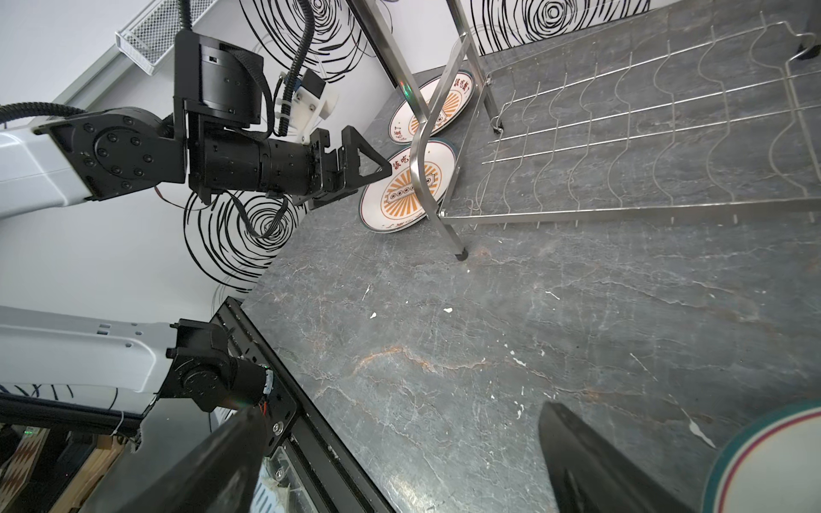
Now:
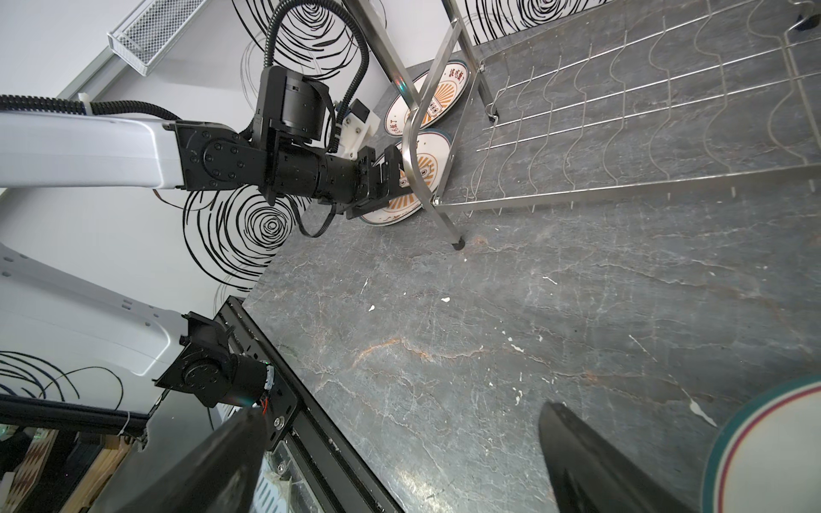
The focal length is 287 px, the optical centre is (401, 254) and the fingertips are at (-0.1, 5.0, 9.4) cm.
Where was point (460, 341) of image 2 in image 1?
[462, 353]
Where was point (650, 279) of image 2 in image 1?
[652, 299]
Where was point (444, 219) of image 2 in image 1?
[447, 229]
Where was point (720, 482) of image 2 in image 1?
[719, 503]
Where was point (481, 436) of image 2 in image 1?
[482, 449]
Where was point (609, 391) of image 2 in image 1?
[610, 408]
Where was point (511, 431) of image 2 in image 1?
[512, 444]
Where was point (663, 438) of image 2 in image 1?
[663, 457]
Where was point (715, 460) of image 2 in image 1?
[714, 482]
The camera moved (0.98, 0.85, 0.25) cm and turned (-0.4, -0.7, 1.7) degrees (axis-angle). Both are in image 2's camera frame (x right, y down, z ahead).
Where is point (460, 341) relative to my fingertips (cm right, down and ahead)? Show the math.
Match in image 1: (462, 353)
Lens distortion: small
With the camera's turn undone = (462, 353) rotated by (0.4, 0.7, -1.7) degrees = (468, 349)
Shift in x = 468 − 460 = 8 px, too small to triangulate
Depth by eye ≈ 31.5 cm
Right of the camera ≈ 6.5 cm
Down from the camera ≈ 8.9 cm
Offset = (right, down, depth) − fingertips = (6.5, 8.9, 31.5) − (-0.1, 5.0, 9.4) = (6.6, 3.9, 22.1) cm
Between the fingers? no
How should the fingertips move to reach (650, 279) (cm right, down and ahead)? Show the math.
Match in image 1: (652, 299)
Lens distortion: small, but non-square pixels can throw off triangulation
Depth by eye ≈ 24.7 cm
Right of the camera ≈ 21.6 cm
Down from the camera ≈ 2.0 cm
Offset = (right, down, depth) − fingertips = (21.6, 2.0, 24.7) − (-0.1, 5.0, 9.4) = (21.7, -3.0, 15.3) cm
Between the fingers? no
